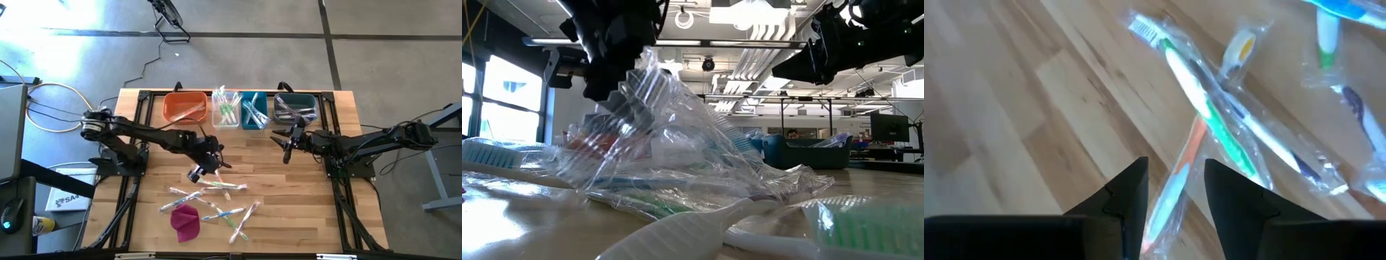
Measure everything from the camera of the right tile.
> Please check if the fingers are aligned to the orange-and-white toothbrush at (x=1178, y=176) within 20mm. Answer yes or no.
No
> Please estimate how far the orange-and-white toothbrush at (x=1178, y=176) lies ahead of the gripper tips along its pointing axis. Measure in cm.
About 5.9cm
